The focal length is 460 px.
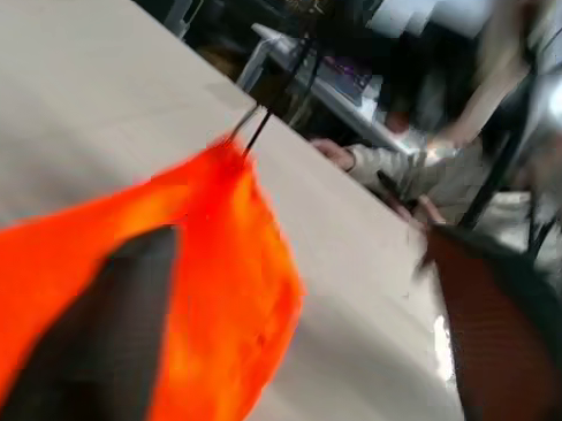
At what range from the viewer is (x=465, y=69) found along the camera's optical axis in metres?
0.211

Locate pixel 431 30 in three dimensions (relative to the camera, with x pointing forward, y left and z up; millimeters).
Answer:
(218, -72, 86)

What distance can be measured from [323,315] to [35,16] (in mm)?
411

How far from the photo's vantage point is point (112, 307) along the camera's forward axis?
69 mm

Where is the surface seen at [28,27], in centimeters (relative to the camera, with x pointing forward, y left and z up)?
(42.0, 24.3, 17.7)

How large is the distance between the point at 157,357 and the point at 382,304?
381mm

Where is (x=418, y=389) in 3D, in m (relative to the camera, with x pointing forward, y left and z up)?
(0.362, -0.108, -0.141)

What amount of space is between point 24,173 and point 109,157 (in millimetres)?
78

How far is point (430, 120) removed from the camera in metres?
0.229

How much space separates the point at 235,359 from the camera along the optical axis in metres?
0.239

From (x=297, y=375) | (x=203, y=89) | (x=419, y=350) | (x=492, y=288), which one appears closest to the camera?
(x=492, y=288)

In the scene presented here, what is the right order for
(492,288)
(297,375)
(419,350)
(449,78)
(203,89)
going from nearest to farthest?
(492,288) < (449,78) < (297,375) < (419,350) < (203,89)

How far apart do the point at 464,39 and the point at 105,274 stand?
0.639 ft

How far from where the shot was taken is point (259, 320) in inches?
10.28

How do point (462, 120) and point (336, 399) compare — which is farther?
point (336, 399)

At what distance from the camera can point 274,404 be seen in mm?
260

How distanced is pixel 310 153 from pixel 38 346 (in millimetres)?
608

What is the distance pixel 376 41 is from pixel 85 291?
0.212 metres

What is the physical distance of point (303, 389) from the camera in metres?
0.284

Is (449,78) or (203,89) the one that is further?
(203,89)

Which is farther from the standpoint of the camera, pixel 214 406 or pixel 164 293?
pixel 214 406

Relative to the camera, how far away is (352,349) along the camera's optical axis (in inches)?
13.70

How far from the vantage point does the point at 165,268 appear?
8.7 centimetres
